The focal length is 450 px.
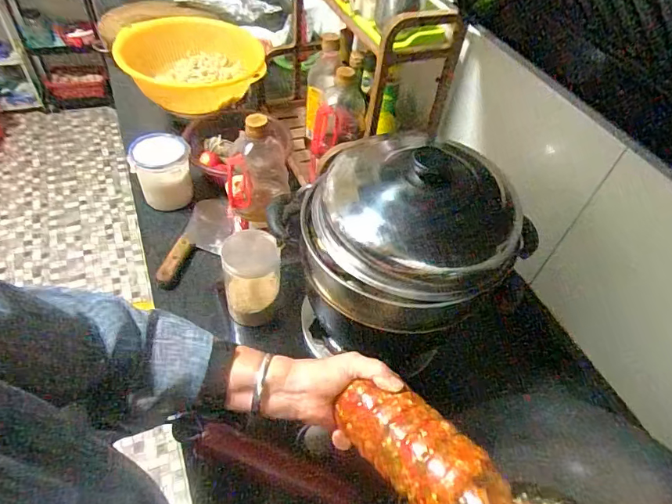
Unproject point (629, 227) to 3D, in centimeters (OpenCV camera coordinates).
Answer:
(41.2, -3.4, 62.5)

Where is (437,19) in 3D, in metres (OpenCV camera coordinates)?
(0.155, -0.353, 0.678)

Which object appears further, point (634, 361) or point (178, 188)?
point (178, 188)

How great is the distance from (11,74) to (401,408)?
8.265 feet

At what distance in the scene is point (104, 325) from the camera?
402 millimetres

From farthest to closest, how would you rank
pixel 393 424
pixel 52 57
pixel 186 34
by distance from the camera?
pixel 52 57, pixel 186 34, pixel 393 424

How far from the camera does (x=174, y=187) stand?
0.824 meters

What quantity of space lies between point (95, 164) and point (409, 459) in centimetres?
211.9

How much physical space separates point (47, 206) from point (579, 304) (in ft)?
6.536

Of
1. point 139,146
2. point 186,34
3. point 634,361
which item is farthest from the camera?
point 186,34

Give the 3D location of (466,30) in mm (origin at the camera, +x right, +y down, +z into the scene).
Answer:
(208, -351, 707)

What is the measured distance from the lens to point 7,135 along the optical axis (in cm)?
208.5

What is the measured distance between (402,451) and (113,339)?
0.279 metres

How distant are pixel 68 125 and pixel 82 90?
190 millimetres

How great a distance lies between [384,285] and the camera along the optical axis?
0.492 meters

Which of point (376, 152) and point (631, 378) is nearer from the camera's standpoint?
point (376, 152)

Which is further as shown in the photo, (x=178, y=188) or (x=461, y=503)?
(x=178, y=188)

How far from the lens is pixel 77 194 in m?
1.892

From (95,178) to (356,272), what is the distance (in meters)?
1.888

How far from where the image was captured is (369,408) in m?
0.434

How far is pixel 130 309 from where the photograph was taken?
436mm

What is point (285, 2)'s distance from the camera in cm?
158.9

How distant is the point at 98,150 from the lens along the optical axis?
2120 millimetres
